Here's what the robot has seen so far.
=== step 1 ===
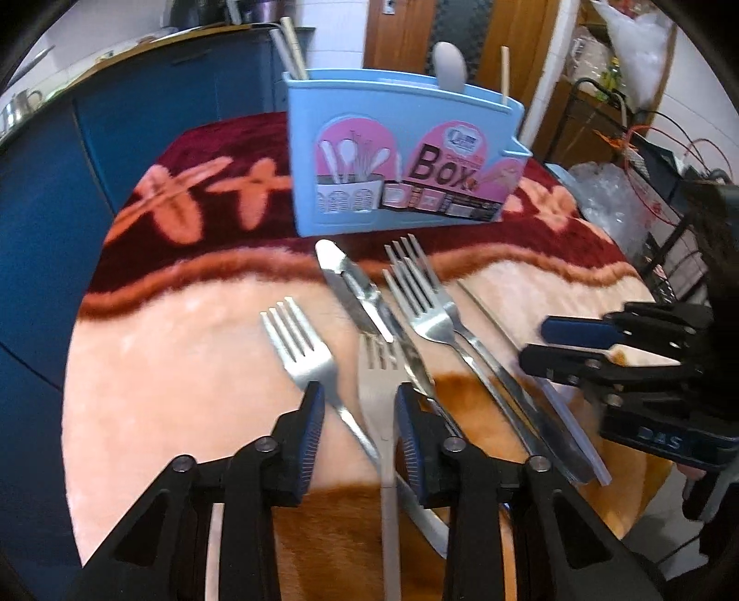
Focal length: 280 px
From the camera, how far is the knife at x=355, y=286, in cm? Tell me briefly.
The knife at x=355, y=286 sits about 16.5 centimeters away.
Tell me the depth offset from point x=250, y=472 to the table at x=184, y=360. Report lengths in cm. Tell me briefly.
The table at x=184, y=360 sits 7.2 centimeters further back.
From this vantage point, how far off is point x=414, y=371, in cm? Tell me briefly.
Roughly 13.8 centimeters.
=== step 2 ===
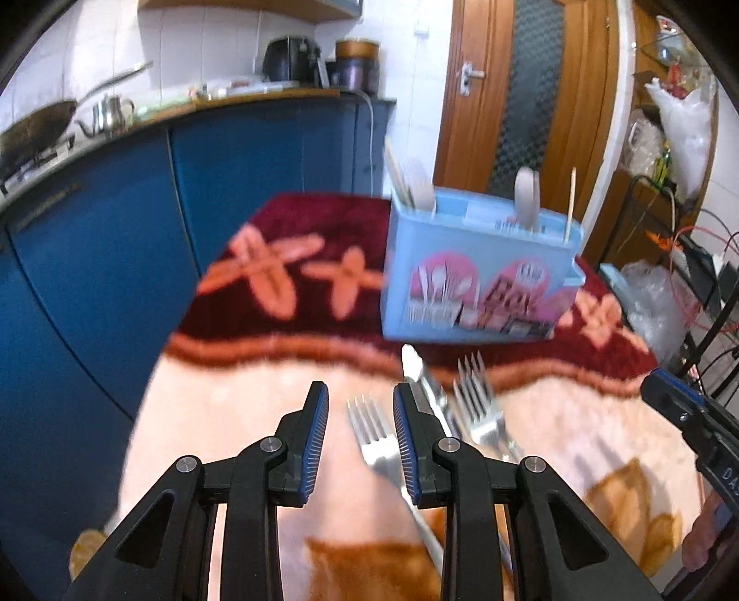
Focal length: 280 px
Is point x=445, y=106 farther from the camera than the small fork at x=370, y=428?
Yes.
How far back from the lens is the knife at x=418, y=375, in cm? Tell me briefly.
It's 20.5 centimeters away.
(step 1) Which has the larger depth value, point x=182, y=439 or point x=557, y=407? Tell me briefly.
Farther: point x=557, y=407
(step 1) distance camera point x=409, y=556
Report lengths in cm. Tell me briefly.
Its depth is about 9.5 centimeters.
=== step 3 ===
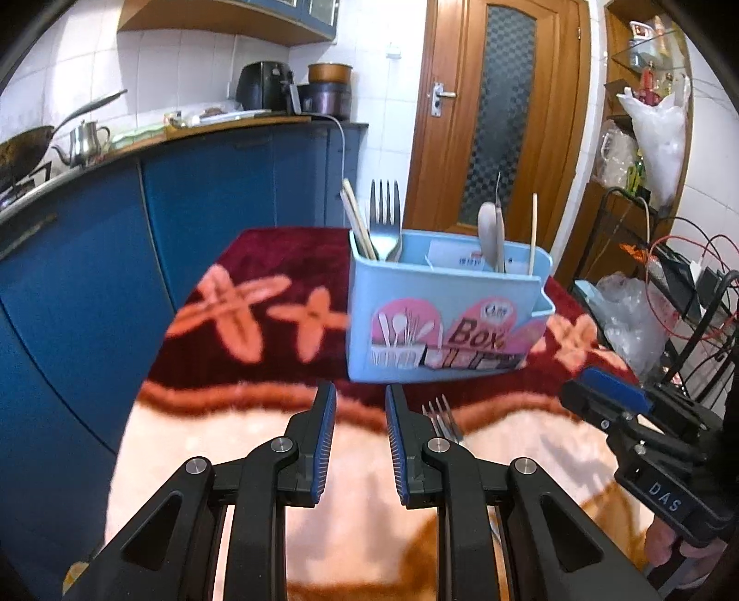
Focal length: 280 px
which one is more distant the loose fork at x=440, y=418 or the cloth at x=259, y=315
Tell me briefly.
That would be the cloth.
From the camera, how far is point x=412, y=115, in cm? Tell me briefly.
117.8 centimeters.
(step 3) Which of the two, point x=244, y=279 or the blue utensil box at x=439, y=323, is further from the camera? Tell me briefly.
It's point x=244, y=279.
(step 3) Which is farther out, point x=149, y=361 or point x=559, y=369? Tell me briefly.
Point x=149, y=361 sits farther back.
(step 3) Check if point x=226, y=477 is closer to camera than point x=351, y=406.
Yes.
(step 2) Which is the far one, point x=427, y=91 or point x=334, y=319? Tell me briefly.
I think point x=427, y=91.
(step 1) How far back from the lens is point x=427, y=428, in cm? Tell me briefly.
Its depth is about 8.9 centimeters.
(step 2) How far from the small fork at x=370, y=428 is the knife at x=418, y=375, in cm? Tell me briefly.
approx 5.4 centimeters
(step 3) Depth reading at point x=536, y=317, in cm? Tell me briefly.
Point x=536, y=317 sits about 21.5 centimeters away.
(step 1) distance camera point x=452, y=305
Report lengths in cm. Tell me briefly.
About 17.1 centimeters.
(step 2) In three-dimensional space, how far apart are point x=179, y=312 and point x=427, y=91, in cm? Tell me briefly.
About 146.0 centimeters.
